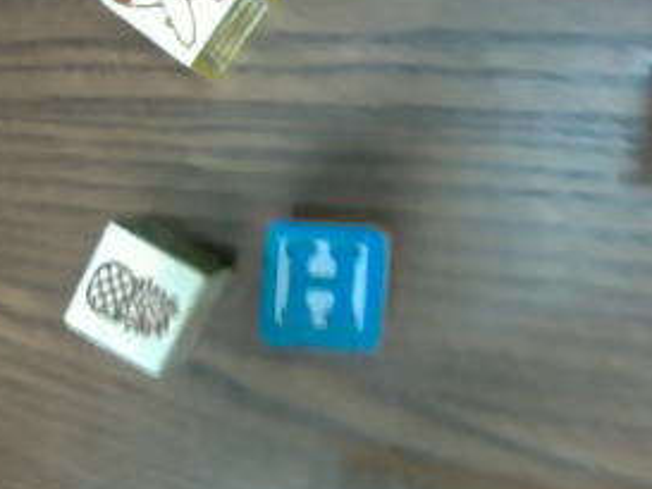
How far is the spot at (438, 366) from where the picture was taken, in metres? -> About 0.219 metres
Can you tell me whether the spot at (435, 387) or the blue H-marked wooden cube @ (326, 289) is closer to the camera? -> The blue H-marked wooden cube @ (326, 289)
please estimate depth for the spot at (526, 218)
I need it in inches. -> About 8.4 inches
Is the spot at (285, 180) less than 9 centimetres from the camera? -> No
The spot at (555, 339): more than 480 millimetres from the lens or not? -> No
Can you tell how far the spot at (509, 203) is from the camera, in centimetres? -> About 21.4 centimetres
